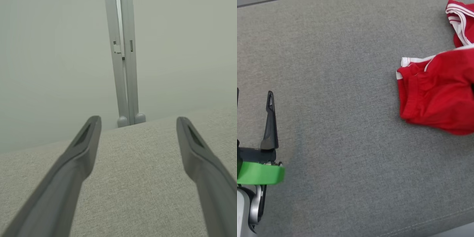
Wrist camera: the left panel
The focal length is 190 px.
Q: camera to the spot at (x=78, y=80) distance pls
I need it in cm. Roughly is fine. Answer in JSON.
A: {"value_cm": 60}
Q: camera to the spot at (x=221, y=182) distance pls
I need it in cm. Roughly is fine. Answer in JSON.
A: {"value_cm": 7}
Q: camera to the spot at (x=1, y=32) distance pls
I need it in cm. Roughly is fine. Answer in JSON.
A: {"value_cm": 50}
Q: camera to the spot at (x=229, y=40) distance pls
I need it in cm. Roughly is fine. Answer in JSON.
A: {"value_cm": 65}
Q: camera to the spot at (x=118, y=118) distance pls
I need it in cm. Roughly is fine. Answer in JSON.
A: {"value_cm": 70}
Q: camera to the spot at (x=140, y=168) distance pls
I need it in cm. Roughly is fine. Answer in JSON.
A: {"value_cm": 26}
